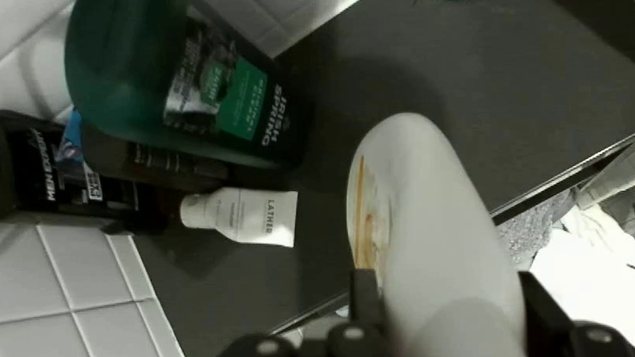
With the green Irish Spring bottle at pixel (137, 60) as the reference, is the small white Lather tube to its left or right in the image?
=> right
Which vertical direction in the frame gets the green Irish Spring bottle at pixel (137, 60) over to the white bottle at pixel (434, 217)?
=> down
From the camera's view, compared with the black Men Expert bottle at pixel (34, 171), is the white bottle at pixel (434, 217) right or left?
=> right
Which way does the small white Lather tube need to move relative to the camera to reach the green Irish Spring bottle at pixel (137, 60), farther or closer?
=> closer
what move in the camera's directions, left/right, up/down and forward/back, gets the brown container at pixel (152, 163) to where the small white Lather tube at pixel (247, 217) is?
=> right 51 millimetres / down 33 millimetres / forward 93 millimetres
